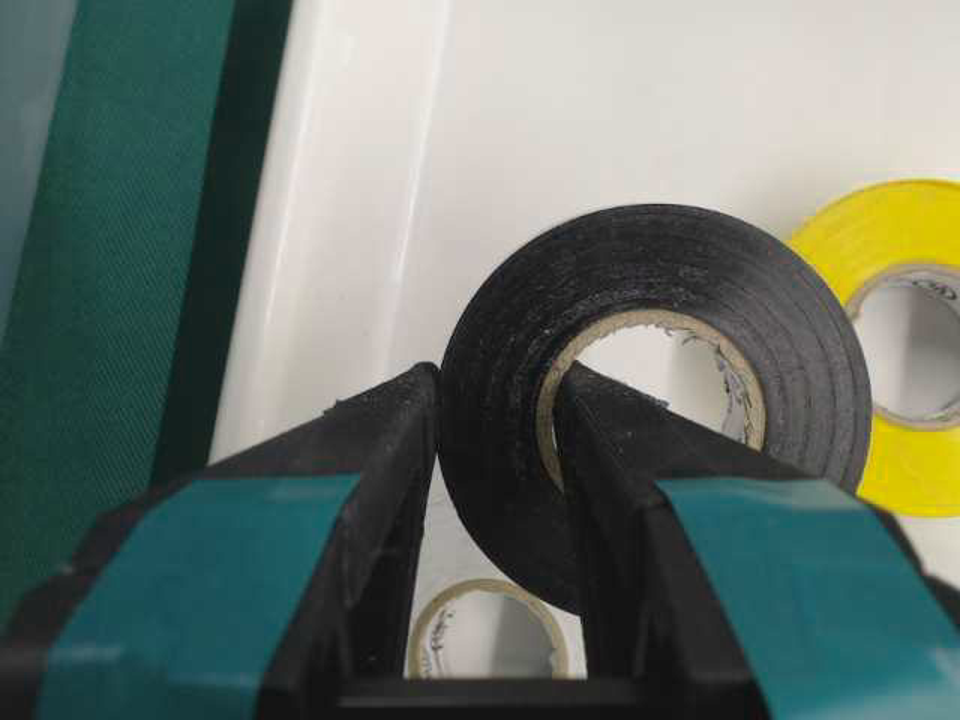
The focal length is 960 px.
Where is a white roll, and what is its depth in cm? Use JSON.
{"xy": [488, 647], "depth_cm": 23.1}
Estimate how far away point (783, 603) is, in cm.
7.2
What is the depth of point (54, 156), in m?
0.27
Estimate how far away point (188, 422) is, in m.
0.25
